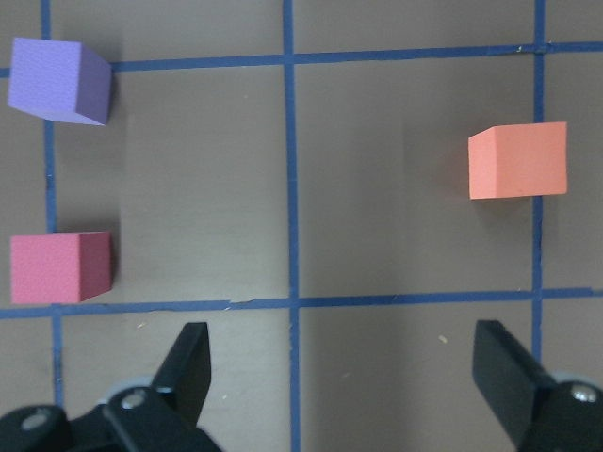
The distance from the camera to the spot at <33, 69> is 37.0 cm.
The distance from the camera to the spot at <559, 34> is 42.7 cm.
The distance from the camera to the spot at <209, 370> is 14.5 cm.
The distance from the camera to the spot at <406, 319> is 44.0 cm.
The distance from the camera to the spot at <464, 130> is 43.3 cm.
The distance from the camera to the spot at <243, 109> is 43.4 cm.
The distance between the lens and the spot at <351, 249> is 43.8 cm.
